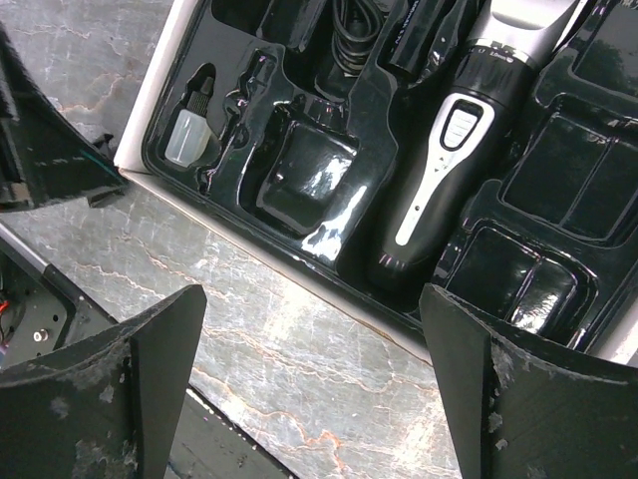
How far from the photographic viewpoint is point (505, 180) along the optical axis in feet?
0.597

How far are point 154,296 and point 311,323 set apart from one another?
13.2 cm

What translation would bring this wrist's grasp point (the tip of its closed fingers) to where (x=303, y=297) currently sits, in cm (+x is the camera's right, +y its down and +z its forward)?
(-0.7, 1.8, 11.3)

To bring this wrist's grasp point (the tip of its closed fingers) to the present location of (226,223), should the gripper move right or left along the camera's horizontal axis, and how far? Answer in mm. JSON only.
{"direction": "left", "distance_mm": 48}

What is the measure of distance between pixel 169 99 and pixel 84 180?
8.7 cm

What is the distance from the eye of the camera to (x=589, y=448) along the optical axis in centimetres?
6.1

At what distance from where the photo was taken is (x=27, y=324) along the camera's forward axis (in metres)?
0.339

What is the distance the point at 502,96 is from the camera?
17.5 centimetres

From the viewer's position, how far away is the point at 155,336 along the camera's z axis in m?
0.104

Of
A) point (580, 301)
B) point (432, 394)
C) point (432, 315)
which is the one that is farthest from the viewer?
point (432, 394)

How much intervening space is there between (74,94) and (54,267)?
0.495 feet

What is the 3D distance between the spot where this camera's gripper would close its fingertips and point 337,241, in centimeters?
5.4

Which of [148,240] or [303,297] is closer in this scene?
[303,297]

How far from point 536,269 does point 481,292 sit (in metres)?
0.026

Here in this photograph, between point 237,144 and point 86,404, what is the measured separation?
0.166 metres

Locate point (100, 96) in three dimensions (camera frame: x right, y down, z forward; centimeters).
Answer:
(-17.9, -11.8, 31.9)

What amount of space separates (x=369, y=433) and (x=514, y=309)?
0.423 feet

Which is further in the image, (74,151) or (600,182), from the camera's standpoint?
(74,151)

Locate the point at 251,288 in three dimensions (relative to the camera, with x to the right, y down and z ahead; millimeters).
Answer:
(-46, 34, 275)

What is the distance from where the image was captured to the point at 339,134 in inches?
8.04

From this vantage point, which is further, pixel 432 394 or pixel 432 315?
pixel 432 394

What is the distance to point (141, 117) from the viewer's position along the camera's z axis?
229 mm

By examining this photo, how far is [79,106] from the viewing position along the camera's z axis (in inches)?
12.85

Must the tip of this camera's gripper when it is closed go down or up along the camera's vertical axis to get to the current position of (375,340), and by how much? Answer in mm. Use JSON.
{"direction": "down", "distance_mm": 43}

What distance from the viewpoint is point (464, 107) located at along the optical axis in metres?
0.181

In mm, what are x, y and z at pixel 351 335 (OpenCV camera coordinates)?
(22, 62, 251)

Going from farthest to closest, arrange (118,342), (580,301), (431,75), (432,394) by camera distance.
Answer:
(432,394) → (431,75) → (580,301) → (118,342)
